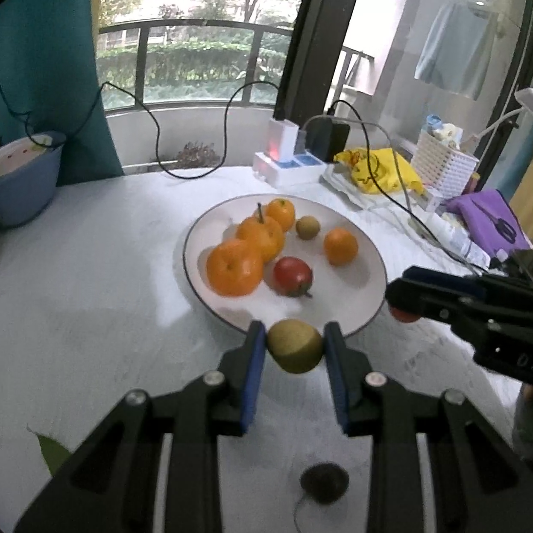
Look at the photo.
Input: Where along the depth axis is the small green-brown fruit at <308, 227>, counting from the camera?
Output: roughly 26.4cm
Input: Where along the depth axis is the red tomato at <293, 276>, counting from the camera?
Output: roughly 20.2cm
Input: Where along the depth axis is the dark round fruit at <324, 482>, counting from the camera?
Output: roughly 10.7cm
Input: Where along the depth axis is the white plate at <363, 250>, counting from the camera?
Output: roughly 25.5cm
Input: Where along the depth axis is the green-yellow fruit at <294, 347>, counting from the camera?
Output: roughly 10.9cm
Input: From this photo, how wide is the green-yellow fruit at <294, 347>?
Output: roughly 2.4cm
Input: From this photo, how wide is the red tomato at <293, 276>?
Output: roughly 3.3cm
